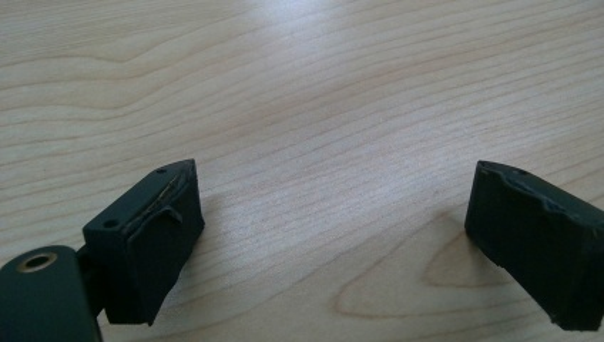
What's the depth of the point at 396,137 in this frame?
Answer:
4.5 inches.
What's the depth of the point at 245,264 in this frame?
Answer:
3.8 inches.
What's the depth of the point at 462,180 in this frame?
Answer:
4.2 inches.
